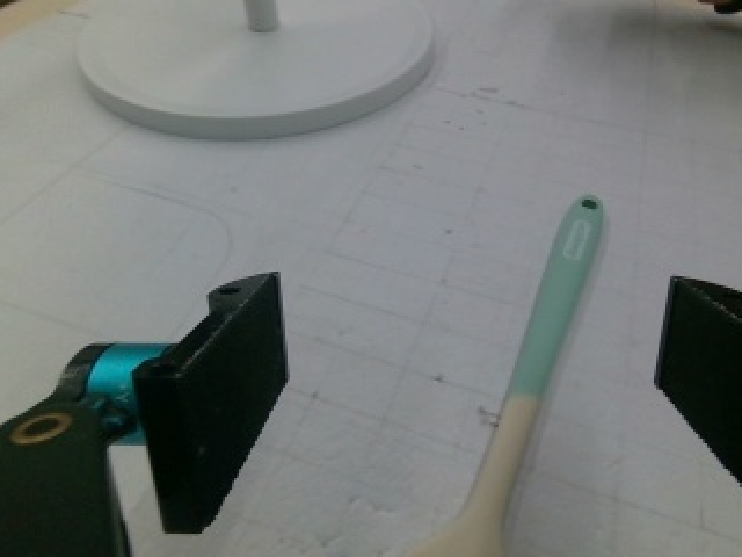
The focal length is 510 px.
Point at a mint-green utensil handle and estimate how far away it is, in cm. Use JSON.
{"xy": [576, 237], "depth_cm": 20.8}
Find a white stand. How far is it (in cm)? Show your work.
Location: (205, 68)
Edges: (82, 69), (427, 69)
Apparent size = 427 - 82 = 345 px
True size ~ 18.5 cm
Distance = focal length * true size / apparent size = 510 * 18.5 / 345 = 27.3 cm
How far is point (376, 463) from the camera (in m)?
0.15
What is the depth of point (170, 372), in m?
0.07
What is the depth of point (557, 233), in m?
0.21
